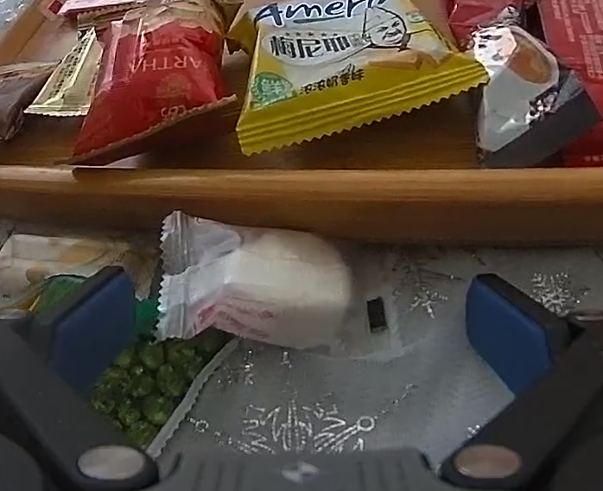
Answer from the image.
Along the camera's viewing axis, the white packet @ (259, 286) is 0.16 metres out.
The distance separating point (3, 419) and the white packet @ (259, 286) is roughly 0.09 metres.
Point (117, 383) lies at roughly 0.17 metres from the camera.
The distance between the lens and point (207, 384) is 0.17 metres.
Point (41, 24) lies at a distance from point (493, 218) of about 0.27 metres.
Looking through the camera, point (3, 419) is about 0.08 metres away.
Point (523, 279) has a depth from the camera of 0.17 metres.
